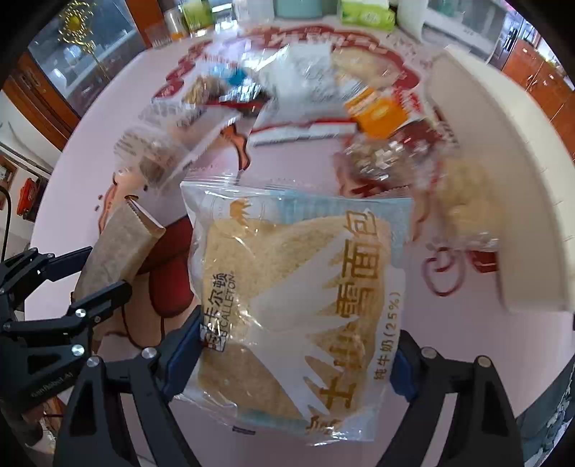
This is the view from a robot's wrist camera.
- Tell me the distance from the viewpoint to pixel (396, 183). Give it in centimetres.
- About 14.4 centimetres.
- Could you estimate how far pixel (317, 311) is from the camera, in centimetres?
- About 8.2 centimetres.
- If I'm looking through this camera, how far away is pixel (456, 246), in centimetres?
- About 14.2 centimetres.
- what depth is pixel (123, 324) at
Give it in centimetres.
- About 14.3 centimetres.
